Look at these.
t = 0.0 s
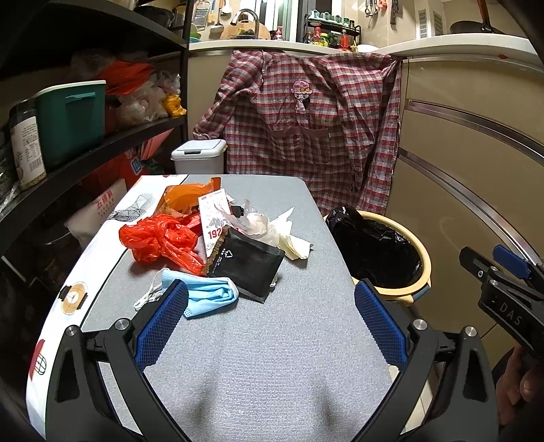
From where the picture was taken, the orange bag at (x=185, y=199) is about 13.6 inches away.
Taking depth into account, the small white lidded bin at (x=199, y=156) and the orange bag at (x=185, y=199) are 16.5 inches apart.
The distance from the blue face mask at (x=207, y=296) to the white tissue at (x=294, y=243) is 6.2 inches.
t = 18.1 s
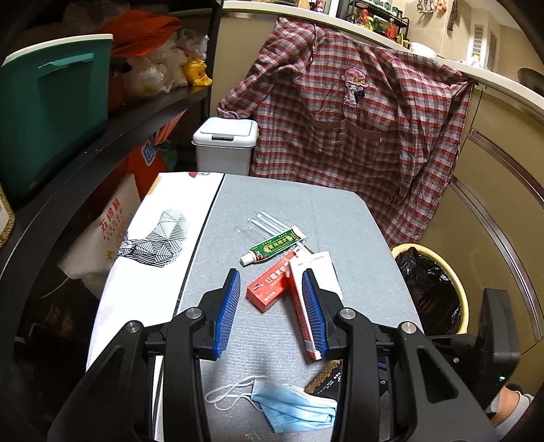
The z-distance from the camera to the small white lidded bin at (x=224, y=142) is 21.8 inches.
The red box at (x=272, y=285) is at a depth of 9.9 inches.
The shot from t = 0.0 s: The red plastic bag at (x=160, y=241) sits 10.4 inches from the camera.
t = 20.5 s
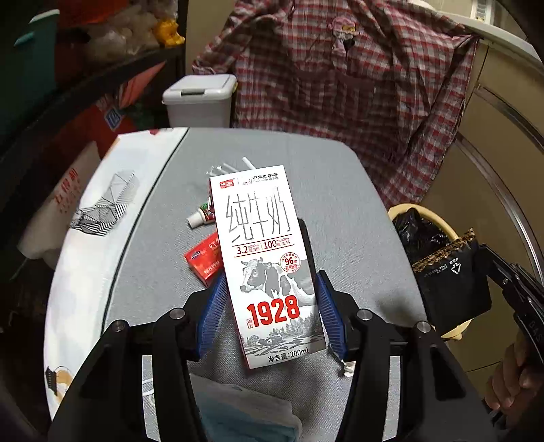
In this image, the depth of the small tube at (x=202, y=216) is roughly 9.0 inches.
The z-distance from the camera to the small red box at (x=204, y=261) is 7.2 inches.
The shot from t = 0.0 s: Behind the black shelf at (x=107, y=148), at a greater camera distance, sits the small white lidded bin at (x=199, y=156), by 14.0 inches.
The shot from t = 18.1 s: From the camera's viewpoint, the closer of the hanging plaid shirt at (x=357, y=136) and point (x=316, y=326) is point (x=316, y=326).
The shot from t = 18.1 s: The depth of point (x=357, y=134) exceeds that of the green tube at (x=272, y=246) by 14.2 inches.
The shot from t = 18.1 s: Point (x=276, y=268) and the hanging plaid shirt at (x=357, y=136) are 25.1 inches apart.
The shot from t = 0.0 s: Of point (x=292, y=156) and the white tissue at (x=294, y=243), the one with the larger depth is point (x=292, y=156).
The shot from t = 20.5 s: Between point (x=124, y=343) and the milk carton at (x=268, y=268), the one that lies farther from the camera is the milk carton at (x=268, y=268).
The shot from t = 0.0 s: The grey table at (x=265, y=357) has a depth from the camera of 7.4 inches.
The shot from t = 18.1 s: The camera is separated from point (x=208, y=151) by 22.8 inches.
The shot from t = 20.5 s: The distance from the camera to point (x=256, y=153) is 13.3 inches.
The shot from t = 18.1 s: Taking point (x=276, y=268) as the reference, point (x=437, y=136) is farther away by 7.9 inches.
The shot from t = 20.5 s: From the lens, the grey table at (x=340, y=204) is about 11.5 inches away.
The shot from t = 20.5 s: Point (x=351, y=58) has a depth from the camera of 18.9 inches.
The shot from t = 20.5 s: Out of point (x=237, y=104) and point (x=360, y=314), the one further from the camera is point (x=237, y=104).
